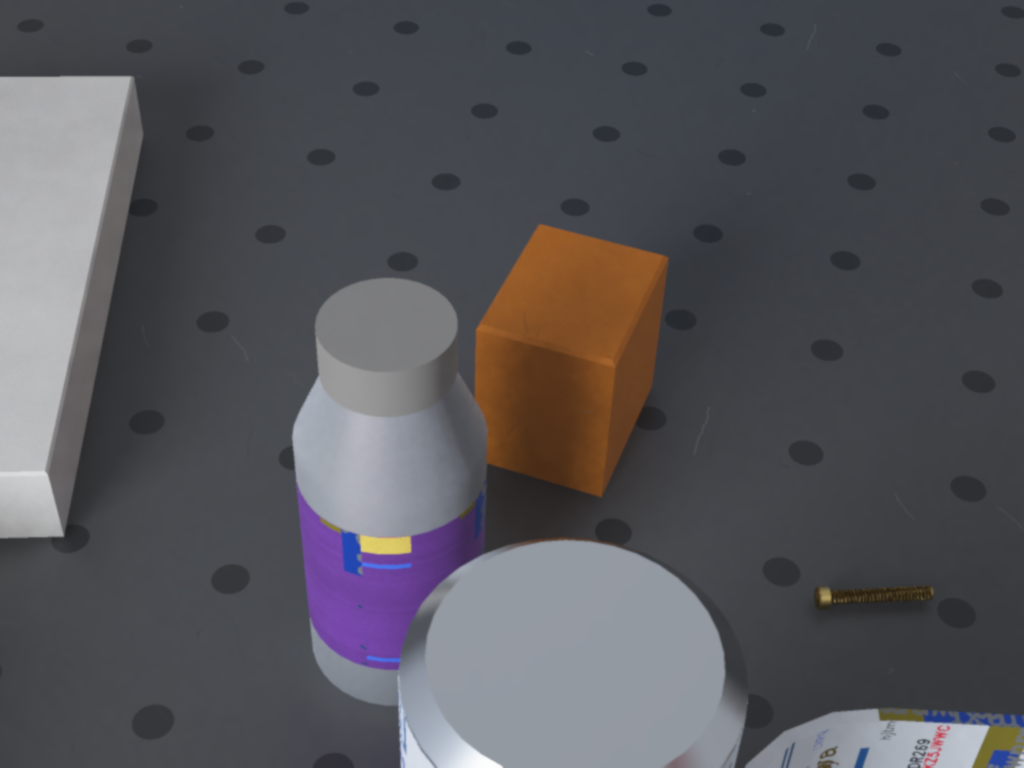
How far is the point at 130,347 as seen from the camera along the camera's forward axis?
0.473m

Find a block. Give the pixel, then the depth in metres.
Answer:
(569,357), 0.402 metres

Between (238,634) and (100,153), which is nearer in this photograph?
(238,634)

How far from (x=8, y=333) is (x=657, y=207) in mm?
222

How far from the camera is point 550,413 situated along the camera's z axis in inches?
16.45

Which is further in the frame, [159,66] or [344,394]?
[159,66]

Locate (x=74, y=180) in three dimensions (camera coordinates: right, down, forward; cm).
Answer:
(-14.0, -6.5, 49.1)

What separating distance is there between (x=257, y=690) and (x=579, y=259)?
146mm

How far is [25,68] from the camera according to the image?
585 mm

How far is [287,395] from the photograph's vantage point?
460 millimetres

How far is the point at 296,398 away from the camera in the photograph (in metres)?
0.459

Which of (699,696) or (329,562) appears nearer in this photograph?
(699,696)

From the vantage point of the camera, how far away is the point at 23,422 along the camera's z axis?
16.24 inches

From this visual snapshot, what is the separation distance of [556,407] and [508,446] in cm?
2.4

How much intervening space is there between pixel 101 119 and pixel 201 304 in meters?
0.080

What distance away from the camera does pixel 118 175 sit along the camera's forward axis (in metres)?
0.505

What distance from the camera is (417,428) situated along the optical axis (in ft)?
1.068

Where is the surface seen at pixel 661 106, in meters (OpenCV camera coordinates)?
(0.057, -0.105, 0.579)

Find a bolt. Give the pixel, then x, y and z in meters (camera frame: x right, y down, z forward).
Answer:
(869, 595), at (0.095, 0.056, 0.406)
